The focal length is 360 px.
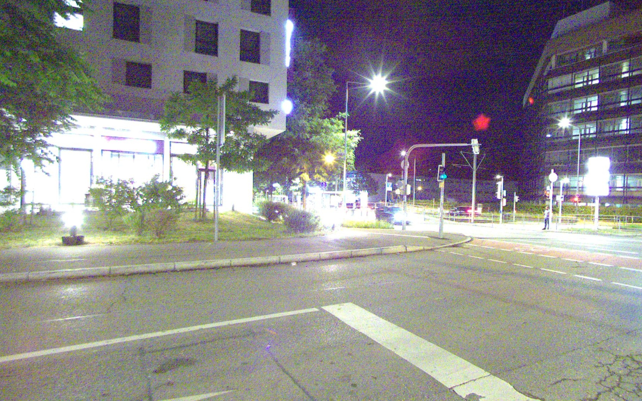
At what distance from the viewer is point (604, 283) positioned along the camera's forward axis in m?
6.60

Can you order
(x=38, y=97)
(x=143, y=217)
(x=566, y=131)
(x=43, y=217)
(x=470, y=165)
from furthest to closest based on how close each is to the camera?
(x=566, y=131) → (x=470, y=165) → (x=43, y=217) → (x=38, y=97) → (x=143, y=217)

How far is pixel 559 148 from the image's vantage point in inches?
2226

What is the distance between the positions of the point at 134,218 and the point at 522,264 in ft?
32.0

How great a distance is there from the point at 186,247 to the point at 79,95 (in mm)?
4589

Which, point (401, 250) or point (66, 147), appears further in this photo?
point (66, 147)

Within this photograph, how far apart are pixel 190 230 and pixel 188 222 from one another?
2.29 metres

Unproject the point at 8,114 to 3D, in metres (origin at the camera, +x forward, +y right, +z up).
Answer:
(8.75, -7.55, 2.00)

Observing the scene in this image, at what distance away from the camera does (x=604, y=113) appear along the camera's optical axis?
5128 cm

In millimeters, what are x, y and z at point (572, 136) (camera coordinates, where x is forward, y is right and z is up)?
(54776, 38969, 9549)

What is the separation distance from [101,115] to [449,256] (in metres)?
15.5

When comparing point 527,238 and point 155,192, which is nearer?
point 155,192

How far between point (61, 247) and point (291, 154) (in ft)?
85.4

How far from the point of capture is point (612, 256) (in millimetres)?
10007

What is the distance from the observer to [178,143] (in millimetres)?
19998

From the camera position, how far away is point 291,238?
33.8 feet

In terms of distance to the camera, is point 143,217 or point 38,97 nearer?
point 143,217

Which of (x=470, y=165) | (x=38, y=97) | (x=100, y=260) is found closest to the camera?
(x=100, y=260)

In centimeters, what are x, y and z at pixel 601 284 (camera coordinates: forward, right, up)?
(653, 519, -150)

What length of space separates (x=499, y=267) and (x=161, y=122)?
500 inches

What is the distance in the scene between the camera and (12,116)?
29.2ft

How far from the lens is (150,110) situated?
19.2 metres

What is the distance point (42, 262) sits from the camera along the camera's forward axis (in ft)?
20.5
